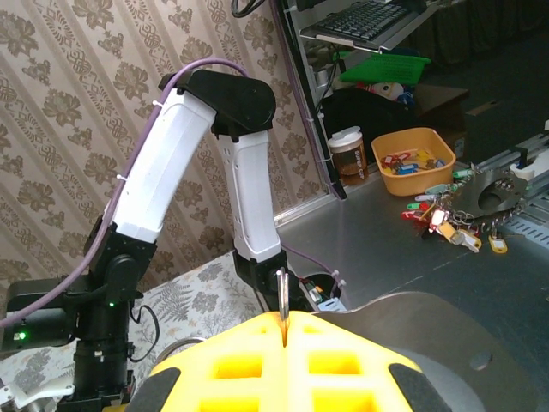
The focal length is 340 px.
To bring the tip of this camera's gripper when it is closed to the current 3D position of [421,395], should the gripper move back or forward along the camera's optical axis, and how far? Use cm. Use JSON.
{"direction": "back", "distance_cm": 3.8}

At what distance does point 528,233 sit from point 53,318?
28.48 inches

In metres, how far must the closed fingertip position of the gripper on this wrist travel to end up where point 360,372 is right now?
0.032

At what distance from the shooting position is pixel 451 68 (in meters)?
3.879

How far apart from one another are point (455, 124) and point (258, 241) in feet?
5.498

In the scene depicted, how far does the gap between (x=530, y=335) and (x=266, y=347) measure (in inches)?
20.76

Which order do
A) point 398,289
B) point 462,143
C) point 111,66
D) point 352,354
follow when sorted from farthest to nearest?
point 462,143
point 111,66
point 398,289
point 352,354

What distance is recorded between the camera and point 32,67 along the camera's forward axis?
1.979 ft

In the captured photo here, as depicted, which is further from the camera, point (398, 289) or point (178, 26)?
point (178, 26)

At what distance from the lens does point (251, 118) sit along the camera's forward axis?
1.383 feet

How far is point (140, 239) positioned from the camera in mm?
388

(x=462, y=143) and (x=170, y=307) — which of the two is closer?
(x=170, y=307)

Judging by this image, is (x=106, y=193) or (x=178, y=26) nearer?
(x=178, y=26)

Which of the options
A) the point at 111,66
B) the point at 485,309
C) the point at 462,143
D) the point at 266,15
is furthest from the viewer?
the point at 462,143

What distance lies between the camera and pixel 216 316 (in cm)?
65.6

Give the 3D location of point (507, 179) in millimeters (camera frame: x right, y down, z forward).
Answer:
(458, -53, 659)

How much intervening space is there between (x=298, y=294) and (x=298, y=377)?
21.14 inches

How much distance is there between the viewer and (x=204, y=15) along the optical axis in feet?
2.161

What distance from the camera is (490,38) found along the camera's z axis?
3.857m

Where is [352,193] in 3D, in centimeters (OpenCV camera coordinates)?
(19.5, -3.4, 86.5)

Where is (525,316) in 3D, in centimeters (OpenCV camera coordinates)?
(35.1, 15.5, 46.8)

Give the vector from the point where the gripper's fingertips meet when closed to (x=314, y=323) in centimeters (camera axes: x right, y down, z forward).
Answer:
(0.7, -0.6, -1.1)

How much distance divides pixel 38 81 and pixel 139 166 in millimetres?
413

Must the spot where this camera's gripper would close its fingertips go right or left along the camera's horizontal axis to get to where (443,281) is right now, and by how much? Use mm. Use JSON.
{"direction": "right", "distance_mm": 277}

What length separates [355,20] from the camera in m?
0.704

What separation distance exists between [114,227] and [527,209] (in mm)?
708

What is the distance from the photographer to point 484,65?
363.7 cm
